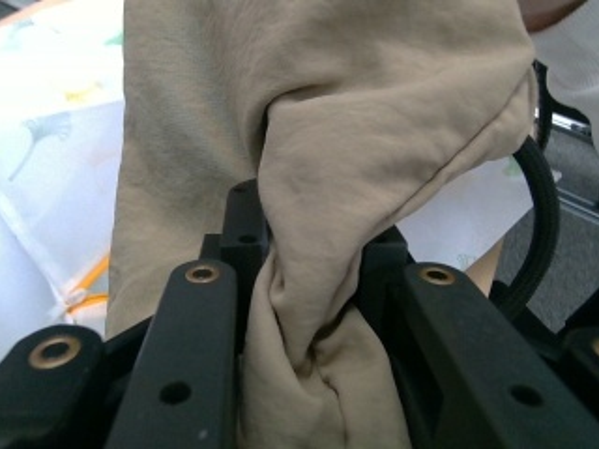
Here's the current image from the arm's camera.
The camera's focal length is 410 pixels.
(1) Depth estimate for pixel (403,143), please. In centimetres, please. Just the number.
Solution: 7.8
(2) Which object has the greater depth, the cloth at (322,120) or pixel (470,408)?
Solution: cloth at (322,120)
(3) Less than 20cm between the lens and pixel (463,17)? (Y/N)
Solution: Y
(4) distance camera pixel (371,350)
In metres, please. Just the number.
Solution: 0.077
